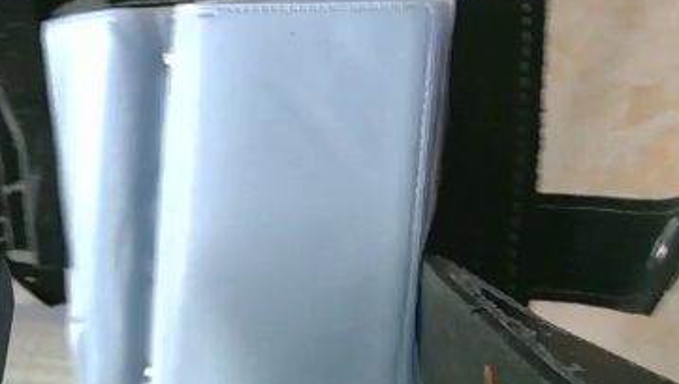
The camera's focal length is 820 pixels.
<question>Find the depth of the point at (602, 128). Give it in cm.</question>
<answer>51.3</answer>
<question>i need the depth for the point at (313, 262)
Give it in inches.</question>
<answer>5.9</answer>
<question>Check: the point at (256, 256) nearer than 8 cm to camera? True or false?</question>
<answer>false</answer>
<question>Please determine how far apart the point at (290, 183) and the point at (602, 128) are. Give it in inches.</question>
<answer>15.8</answer>
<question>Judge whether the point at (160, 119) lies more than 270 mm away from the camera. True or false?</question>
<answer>false</answer>
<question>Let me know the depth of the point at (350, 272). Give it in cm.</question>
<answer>14.7</answer>
